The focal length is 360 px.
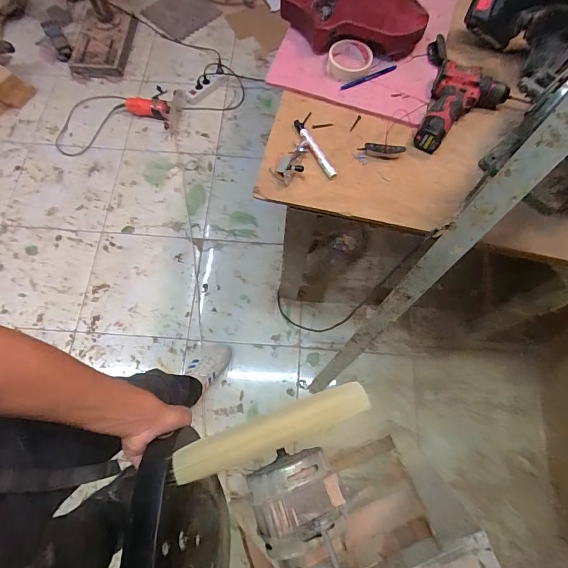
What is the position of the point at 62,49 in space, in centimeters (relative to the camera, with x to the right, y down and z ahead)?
(-98.7, -104.5, 159.0)

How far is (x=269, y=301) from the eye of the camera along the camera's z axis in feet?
4.31

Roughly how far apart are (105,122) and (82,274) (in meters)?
0.69

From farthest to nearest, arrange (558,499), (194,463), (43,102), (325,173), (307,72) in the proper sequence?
(43,102) → (558,499) → (307,72) → (325,173) → (194,463)

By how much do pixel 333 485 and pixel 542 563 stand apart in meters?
1.09

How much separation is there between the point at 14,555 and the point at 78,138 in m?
1.58

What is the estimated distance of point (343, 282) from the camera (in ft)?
4.40

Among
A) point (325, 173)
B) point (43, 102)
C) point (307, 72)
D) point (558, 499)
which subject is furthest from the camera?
point (43, 102)

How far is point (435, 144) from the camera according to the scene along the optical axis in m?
0.66

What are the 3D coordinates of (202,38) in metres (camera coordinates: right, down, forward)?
(-0.386, -1.156, 1.683)

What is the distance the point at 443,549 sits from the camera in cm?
33.9

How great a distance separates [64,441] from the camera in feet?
1.58

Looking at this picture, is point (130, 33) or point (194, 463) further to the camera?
point (130, 33)

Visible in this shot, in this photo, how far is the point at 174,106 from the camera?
5.061 feet

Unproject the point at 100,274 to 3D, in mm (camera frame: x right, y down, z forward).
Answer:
(-679, -37, 1320)

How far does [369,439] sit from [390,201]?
82.5 centimetres

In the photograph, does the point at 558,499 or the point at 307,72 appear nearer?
the point at 307,72

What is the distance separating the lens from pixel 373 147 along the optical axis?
0.67 metres

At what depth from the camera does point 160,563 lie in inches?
15.91

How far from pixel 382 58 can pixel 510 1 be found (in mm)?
259

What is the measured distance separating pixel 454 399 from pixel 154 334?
41.65 inches

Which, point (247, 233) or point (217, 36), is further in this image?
point (217, 36)

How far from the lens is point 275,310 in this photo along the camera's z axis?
129.9 cm
